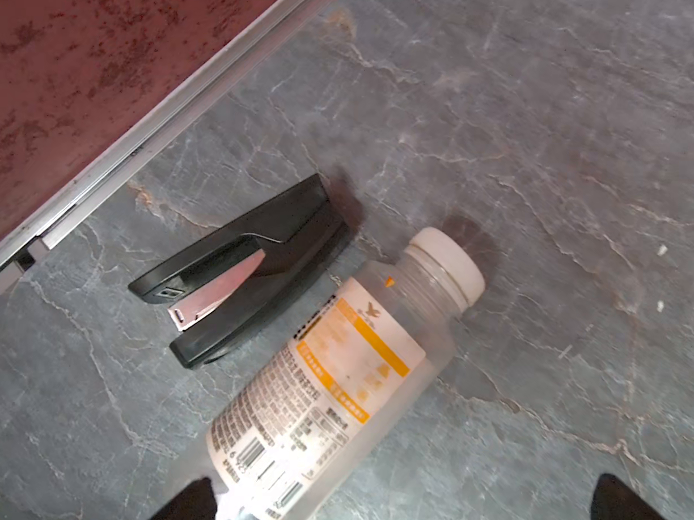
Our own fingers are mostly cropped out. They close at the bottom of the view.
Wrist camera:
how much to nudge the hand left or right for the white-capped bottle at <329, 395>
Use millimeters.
26 mm to the left
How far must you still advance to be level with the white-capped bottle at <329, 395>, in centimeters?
5.1 cm
